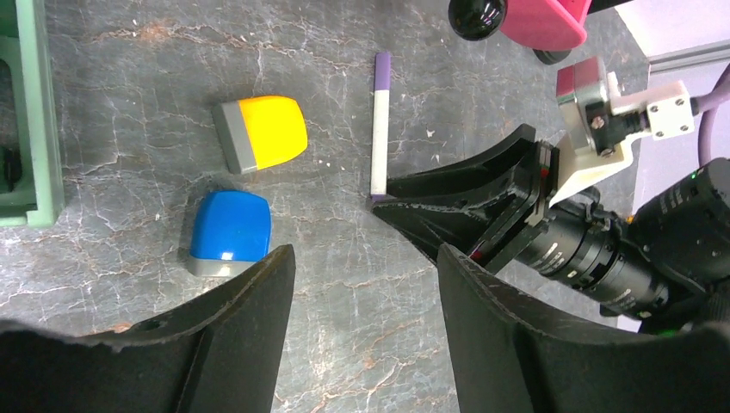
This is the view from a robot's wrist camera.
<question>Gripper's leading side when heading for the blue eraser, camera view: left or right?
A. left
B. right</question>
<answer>A</answer>
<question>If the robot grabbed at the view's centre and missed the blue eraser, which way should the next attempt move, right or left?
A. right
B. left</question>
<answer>B</answer>
